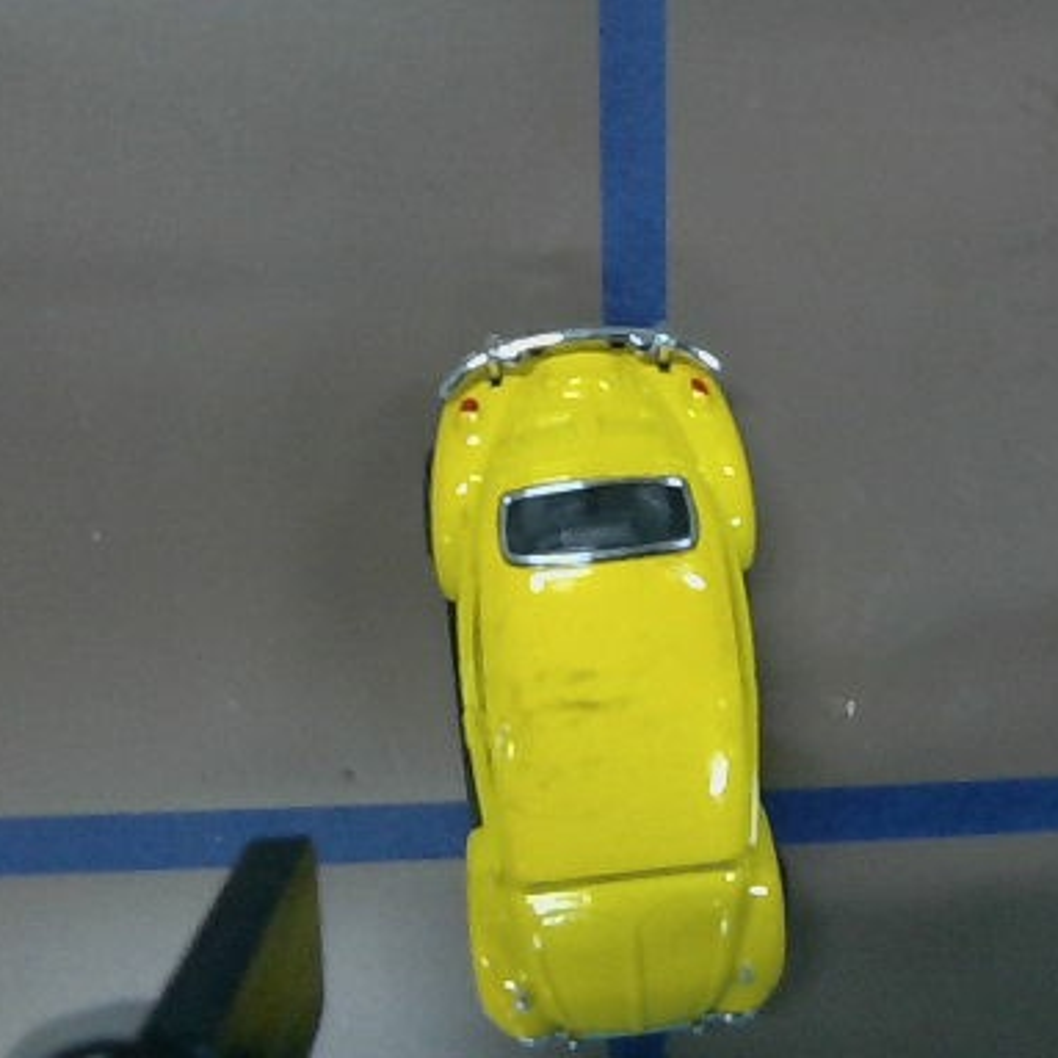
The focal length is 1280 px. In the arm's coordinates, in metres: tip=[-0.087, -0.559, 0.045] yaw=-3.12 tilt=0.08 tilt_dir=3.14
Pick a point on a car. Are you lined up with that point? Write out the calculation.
Car: pixel (589, 484)
Where the gripper would land: (689, 828)
Offset right in the image: about -0.012 m
Offset up in the image: about 0.044 m
Image right, in the arm's axes = (cos(yaw), sin(yaw)) = (cos(-3.12), sin(-3.12)) = (-1.000, -0.022)
Image up, in the arm's axes = (-sin(yaw), cos(yaw)) = (0.022, -1.000)
Move = offset right * image right + offset up * image up = -0.012 * (-1.000, -0.022) + 0.044 * (0.022, -1.000) = (0.013, -0.044) m
Goal = tip + move = (-0.087, -0.559) + (0.013, -0.044) = (-0.074, -0.603) m
Distance to move = sqrt(0.013^2 + (-0.044)^2) = 0.046 m
Lined up (within 0.02 m)? 0.046 >= 0.02, so no
